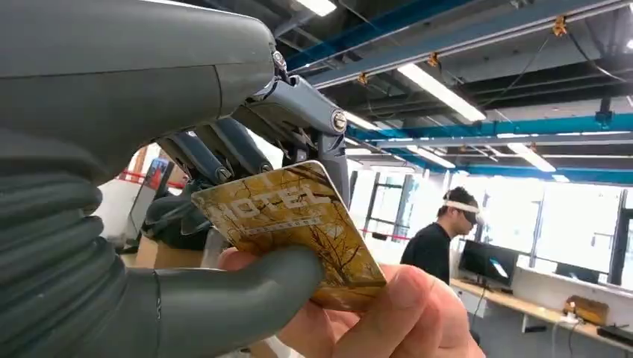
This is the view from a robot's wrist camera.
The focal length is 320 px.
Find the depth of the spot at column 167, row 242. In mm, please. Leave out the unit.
924

